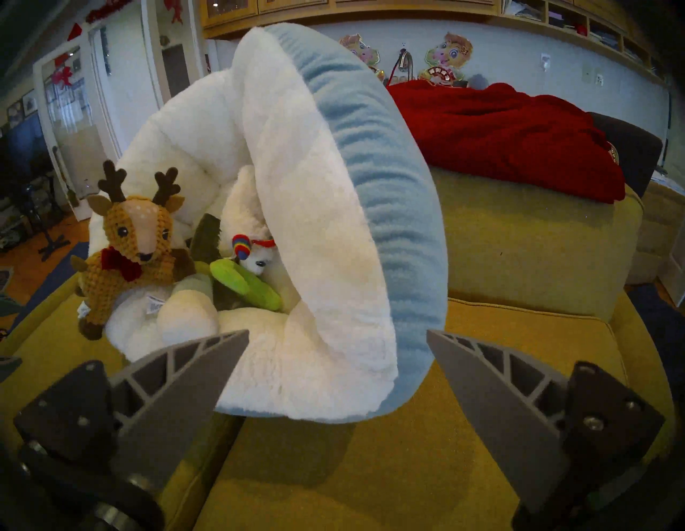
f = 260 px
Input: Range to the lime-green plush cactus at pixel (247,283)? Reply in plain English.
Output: The z-distance from the camera to the lime-green plush cactus at pixel (247,283) is 326 millimetres.
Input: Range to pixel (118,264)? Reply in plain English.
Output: The z-distance from the camera to pixel (118,264) is 256 millimetres.
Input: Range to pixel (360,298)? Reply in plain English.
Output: The z-distance from the camera to pixel (360,298) is 161 millimetres.
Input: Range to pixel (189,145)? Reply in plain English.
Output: The z-distance from the camera to pixel (189,145) is 378 millimetres.
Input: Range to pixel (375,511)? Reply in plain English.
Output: The z-distance from the camera to pixel (375,511) is 213 millimetres.
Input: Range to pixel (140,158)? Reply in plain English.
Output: The z-distance from the camera to pixel (140,158) is 349 millimetres.
